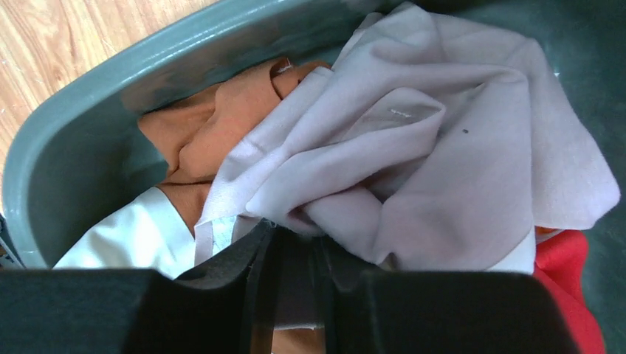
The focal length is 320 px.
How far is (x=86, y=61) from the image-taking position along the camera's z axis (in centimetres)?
15.0

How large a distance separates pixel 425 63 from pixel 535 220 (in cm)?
6.8

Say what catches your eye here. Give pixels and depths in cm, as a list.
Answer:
- grey bin (59, 169): 11.4 cm

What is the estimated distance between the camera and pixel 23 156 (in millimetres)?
98

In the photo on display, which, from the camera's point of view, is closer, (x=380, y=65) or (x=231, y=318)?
(x=231, y=318)

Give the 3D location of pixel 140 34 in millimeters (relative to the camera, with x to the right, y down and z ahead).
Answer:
(-78, -65, 145)

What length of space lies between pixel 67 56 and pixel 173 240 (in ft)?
0.335

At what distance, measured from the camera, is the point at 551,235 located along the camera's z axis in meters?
0.133

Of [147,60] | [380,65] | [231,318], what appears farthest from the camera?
[380,65]

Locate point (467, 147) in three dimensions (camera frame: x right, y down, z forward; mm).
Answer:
(50, -9, 100)

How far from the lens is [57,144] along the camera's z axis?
0.105 meters

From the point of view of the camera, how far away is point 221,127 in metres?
0.132

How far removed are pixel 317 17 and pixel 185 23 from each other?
0.127 feet

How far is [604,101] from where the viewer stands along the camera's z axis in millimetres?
137

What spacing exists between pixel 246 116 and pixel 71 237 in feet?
0.288

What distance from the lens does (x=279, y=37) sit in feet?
0.343

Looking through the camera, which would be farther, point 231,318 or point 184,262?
point 184,262

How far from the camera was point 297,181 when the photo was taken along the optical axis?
4.06 inches
